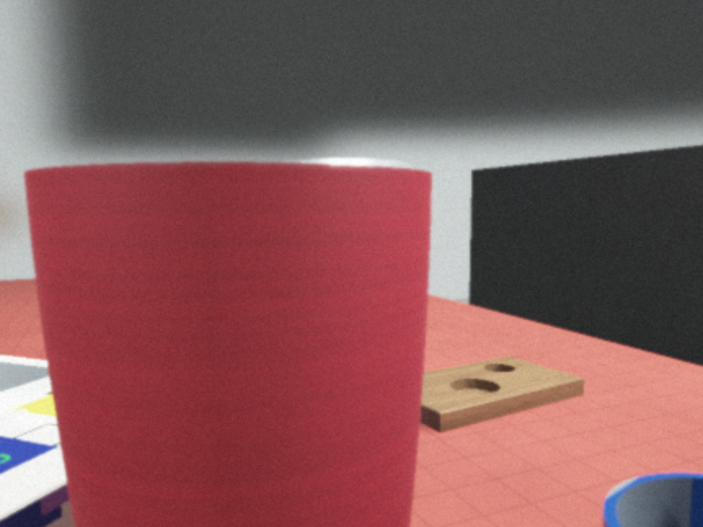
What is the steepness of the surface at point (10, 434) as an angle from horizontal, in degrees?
around 0 deg
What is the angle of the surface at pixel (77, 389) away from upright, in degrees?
around 3 deg
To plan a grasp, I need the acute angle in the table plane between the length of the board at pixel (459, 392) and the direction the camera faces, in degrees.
around 60 deg
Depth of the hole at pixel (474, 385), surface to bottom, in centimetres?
around 0.6 cm
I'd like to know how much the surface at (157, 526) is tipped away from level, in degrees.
around 86 deg
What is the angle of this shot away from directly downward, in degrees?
around 84 deg
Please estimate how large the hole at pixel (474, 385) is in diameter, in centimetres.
around 2.6 cm
